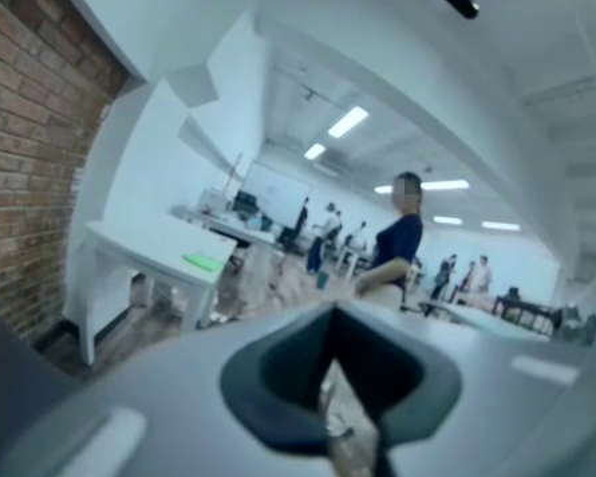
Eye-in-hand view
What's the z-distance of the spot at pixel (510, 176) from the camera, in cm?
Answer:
Roughly 128.1 cm from the viewpoint.
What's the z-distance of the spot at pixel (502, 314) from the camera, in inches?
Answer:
Its depth is about 63.7 in.
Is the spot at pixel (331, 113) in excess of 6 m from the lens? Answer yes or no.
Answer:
no
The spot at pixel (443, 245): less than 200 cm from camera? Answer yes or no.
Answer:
no
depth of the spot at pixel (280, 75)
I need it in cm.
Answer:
The depth is 253.1 cm.
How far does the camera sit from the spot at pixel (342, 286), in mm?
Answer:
Roughly 4030 mm from the viewpoint.
